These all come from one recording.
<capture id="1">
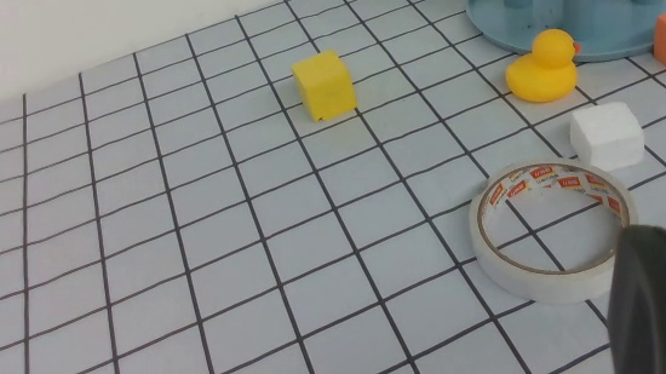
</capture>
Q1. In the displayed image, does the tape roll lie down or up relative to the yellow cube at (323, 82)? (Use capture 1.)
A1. down

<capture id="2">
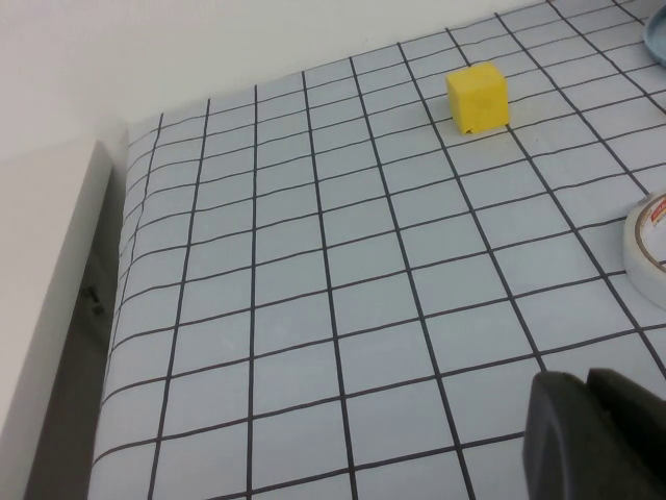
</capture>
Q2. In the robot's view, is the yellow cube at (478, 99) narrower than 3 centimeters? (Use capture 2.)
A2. no

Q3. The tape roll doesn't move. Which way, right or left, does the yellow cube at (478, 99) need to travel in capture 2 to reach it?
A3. right

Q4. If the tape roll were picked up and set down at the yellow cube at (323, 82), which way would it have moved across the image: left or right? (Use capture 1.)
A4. left

